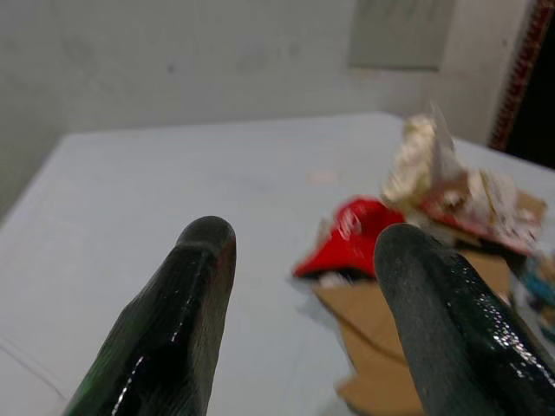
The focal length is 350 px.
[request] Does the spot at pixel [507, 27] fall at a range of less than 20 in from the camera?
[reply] No.
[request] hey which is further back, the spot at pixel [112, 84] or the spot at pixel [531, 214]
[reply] spot at pixel [112, 84]
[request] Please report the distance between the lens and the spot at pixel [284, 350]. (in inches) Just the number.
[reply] 8.8
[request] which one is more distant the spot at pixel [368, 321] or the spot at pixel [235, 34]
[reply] spot at pixel [235, 34]
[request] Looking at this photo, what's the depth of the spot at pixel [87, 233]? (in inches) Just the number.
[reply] 13.7
